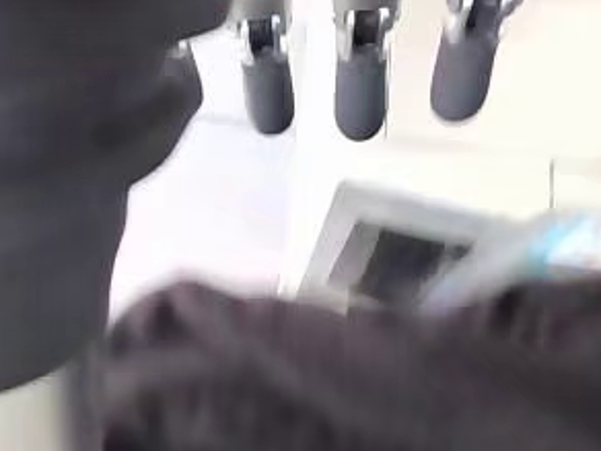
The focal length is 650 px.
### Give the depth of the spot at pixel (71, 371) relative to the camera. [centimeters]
Around 8.3 cm.

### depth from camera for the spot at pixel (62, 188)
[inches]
The camera is 2.5 in from the spot at pixel (62, 188).

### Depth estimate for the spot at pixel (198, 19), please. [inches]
Close to 2.7 in.

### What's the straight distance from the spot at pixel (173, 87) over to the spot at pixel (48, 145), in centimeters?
That's roughly 1.6 cm.

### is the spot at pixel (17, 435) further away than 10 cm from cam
No.

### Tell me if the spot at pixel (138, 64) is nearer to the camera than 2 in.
No.

